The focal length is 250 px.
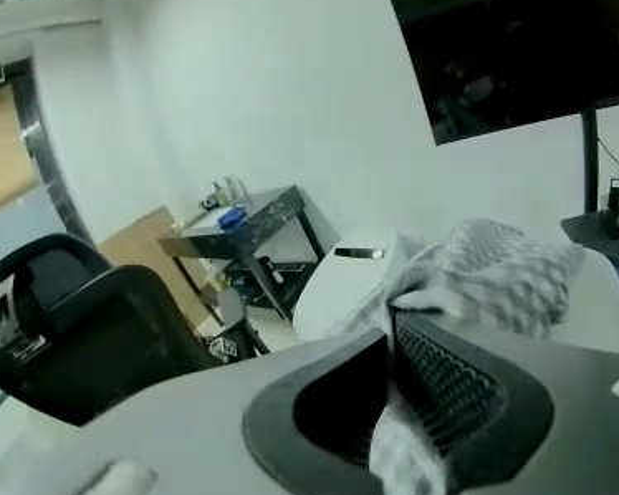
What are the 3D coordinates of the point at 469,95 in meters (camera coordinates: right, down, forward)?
(0.346, -0.339, 0.411)

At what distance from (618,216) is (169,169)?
2521mm

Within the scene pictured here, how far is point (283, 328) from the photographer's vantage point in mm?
1761

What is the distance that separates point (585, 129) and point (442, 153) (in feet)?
1.853

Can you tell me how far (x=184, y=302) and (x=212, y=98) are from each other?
5.243 feet

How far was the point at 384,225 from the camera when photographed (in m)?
1.283

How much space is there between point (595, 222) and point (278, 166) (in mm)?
1488

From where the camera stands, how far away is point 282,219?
1340 millimetres

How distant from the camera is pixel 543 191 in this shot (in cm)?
73.0

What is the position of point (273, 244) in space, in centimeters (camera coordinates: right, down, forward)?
(-25.2, -2.1, 184.1)

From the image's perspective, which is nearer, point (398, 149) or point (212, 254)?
point (398, 149)

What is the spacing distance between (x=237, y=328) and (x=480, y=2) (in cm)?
109.4

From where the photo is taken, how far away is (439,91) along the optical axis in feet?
1.450

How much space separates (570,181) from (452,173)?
0.531m

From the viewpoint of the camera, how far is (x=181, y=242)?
152.4cm

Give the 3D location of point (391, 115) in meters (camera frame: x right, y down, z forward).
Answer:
(0.323, -0.553, 0.905)

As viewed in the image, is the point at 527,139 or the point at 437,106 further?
the point at 527,139

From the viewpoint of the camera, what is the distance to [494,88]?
1.220 feet

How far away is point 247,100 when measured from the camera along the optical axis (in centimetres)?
126.4

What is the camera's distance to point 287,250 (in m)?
1.803

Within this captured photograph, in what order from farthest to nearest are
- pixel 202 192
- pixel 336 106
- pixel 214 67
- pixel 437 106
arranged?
pixel 202 192, pixel 214 67, pixel 336 106, pixel 437 106

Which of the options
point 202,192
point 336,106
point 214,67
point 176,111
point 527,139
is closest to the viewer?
point 527,139

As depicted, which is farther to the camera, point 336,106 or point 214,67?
point 214,67
